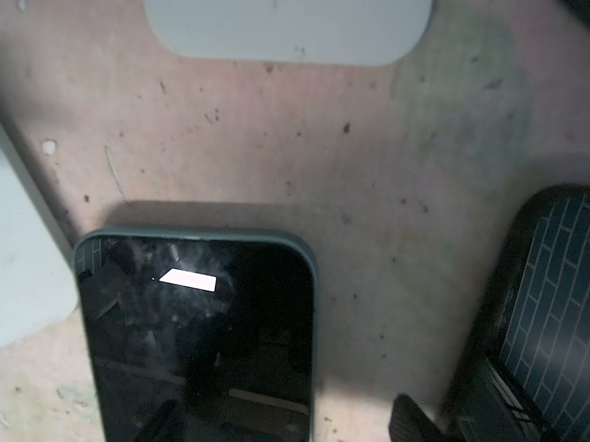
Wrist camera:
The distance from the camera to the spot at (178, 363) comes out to 9.9 cm.
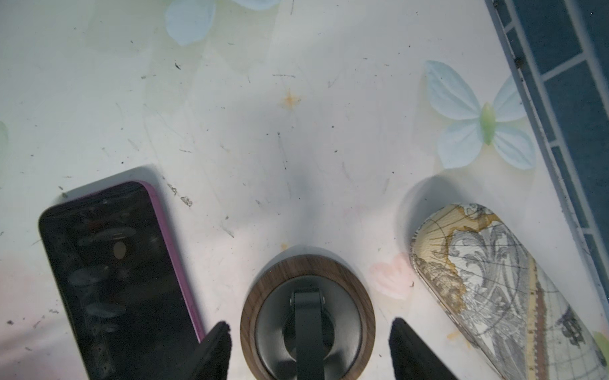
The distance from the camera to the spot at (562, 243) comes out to 18.1 cm.
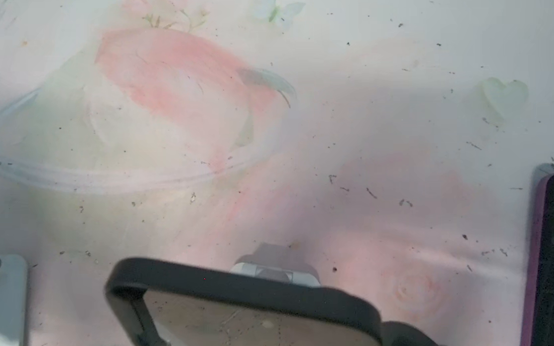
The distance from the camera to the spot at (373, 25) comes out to 29.3 cm.
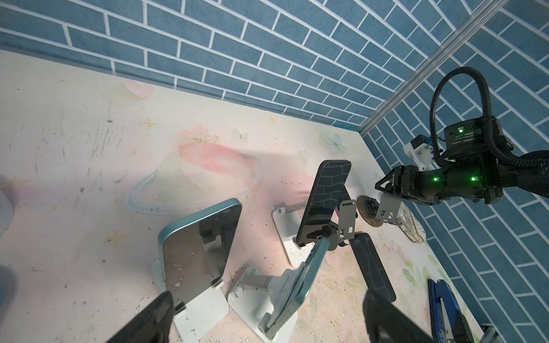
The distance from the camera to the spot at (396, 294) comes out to 45.5 cm.
